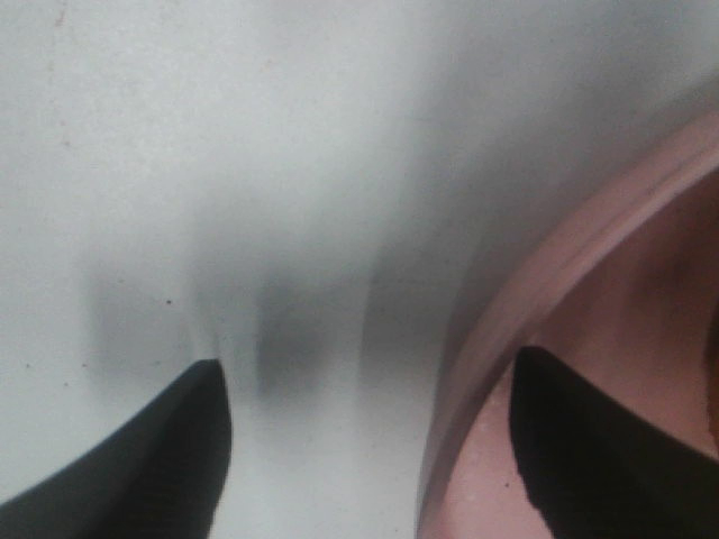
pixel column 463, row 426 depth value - 5.0 inches
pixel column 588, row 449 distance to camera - 3.7 inches
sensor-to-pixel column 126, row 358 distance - 4.8 inches
